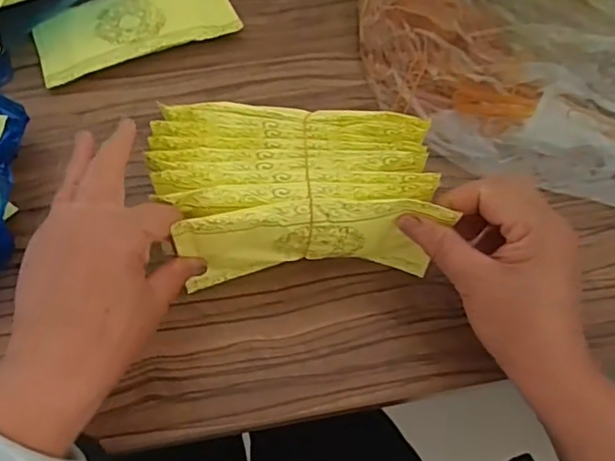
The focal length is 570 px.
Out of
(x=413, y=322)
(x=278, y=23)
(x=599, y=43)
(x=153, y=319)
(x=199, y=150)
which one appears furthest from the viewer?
(x=278, y=23)

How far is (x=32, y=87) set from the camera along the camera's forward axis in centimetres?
47.9

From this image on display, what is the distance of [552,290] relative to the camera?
1.043 ft

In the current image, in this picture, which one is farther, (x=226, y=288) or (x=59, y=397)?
(x=226, y=288)

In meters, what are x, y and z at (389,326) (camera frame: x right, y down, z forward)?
(0.057, 0.067, 0.396)

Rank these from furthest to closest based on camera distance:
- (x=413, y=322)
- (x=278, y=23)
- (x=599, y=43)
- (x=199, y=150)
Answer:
1. (x=278, y=23)
2. (x=599, y=43)
3. (x=413, y=322)
4. (x=199, y=150)

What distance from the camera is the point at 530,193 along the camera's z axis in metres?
0.349

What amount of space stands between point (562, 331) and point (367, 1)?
33.5 cm

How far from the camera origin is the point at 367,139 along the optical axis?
367mm

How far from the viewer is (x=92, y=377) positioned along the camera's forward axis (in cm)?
27.7

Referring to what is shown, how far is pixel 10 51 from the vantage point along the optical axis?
491mm

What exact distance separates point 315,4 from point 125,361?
383 mm

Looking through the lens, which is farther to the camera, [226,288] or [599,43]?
[599,43]

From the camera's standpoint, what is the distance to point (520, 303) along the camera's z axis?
1.052ft

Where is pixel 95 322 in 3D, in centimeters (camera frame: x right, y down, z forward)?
(-10.6, 4.6, 28.0)

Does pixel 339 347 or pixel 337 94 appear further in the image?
pixel 337 94

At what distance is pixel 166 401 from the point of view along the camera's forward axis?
1.200 ft

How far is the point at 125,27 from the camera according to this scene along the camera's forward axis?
500 mm

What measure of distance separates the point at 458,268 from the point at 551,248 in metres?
0.051

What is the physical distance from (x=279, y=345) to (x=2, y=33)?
0.371 metres

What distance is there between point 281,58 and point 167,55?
9.9 cm

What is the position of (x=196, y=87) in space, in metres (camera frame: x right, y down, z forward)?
(-0.096, -0.122, 0.487)

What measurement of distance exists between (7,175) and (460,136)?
34.3 cm
